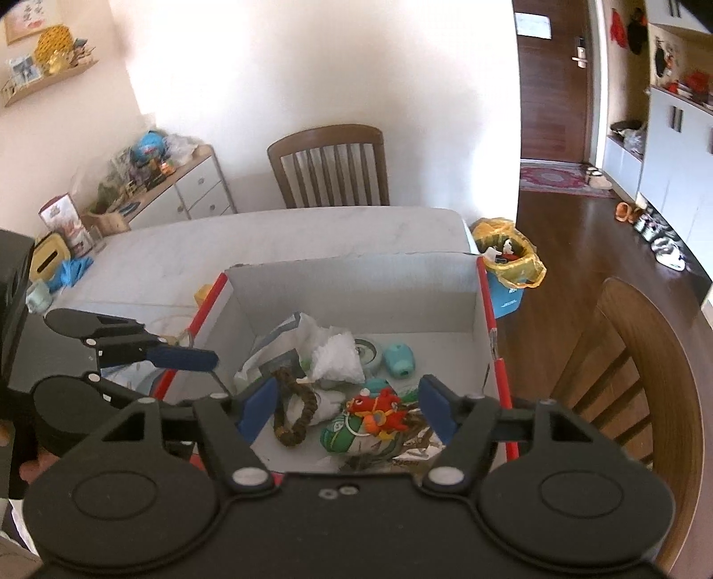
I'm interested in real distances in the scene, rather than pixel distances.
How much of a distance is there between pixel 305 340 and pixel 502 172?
3.800 feet

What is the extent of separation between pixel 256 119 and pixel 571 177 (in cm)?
233.8

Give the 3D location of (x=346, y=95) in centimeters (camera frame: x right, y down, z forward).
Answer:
(-1.4, -76.2, 104.6)

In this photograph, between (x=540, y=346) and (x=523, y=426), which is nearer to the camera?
(x=523, y=426)

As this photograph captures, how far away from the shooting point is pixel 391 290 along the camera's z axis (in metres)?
0.342

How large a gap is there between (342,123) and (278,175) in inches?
12.74

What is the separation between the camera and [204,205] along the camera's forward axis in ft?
4.144

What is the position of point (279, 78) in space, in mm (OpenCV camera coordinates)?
(-268, -856, 1027)

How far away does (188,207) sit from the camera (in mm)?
1171

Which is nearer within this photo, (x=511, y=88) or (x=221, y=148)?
(x=511, y=88)

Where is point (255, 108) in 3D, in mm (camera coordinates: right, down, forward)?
(-383, -787, 1128)

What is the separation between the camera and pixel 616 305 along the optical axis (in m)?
0.348

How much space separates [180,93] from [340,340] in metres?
1.428

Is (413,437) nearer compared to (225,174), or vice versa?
(413,437)

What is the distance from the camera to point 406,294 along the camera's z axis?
343 mm

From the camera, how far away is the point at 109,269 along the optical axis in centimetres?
69.3

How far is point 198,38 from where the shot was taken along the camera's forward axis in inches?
35.71

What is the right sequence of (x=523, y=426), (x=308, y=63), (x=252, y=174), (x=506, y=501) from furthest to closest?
(x=252, y=174) > (x=308, y=63) > (x=523, y=426) > (x=506, y=501)

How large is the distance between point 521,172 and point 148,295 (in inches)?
101.78

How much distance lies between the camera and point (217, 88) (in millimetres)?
1074

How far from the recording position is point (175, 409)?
0.272ft

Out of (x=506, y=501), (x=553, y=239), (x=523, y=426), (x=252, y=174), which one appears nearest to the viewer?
(x=506, y=501)

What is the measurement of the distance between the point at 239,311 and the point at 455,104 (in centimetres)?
107.0
